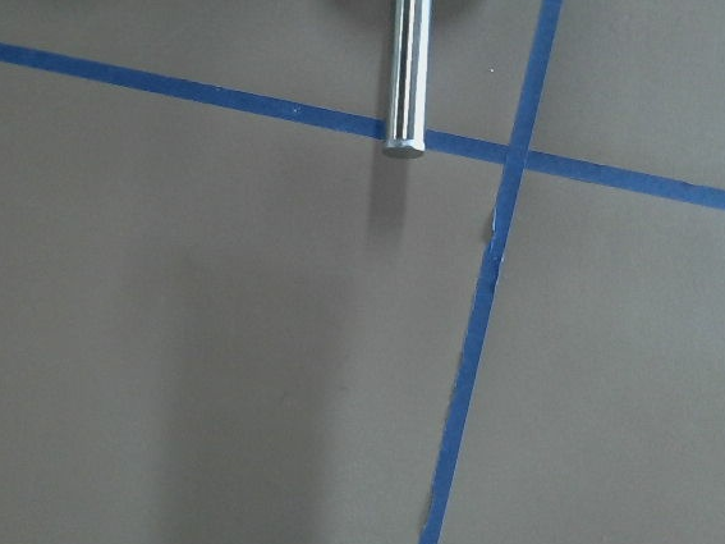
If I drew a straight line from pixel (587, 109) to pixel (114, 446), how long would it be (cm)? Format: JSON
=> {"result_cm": 30.9}
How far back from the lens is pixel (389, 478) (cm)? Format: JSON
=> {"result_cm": 31.8}
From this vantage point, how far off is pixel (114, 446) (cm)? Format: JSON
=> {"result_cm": 32.1}
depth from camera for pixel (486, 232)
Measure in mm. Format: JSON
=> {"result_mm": 311}
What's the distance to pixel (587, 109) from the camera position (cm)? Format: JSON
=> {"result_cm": 30.7}
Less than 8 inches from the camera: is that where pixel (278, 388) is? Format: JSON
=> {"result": false}
